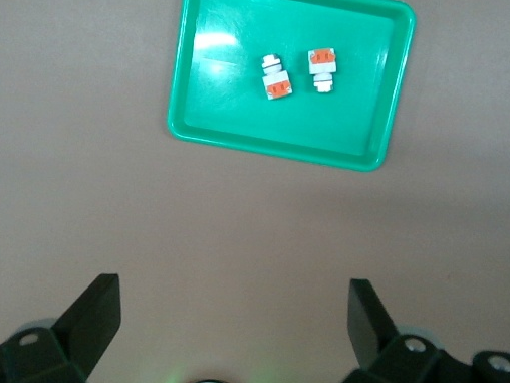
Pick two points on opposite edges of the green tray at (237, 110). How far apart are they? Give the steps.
Physical span ≈ 33.7 cm
Opposite edges: (176, 50), (400, 90)
Span in pixels = √((400 - 176)² + (90 - 50)²) = 228 px
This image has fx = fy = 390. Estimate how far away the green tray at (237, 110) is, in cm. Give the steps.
Depth = focal length × physical span / span in pixels = 390 × 33.7 / 228 = 57.6 cm
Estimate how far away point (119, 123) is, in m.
0.62
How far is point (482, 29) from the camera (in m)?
0.58
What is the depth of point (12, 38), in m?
0.60
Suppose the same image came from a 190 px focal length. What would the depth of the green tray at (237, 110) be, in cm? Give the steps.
Depth = focal length × physical span / span in pixels = 190 × 33.7 / 228 = 28.1 cm
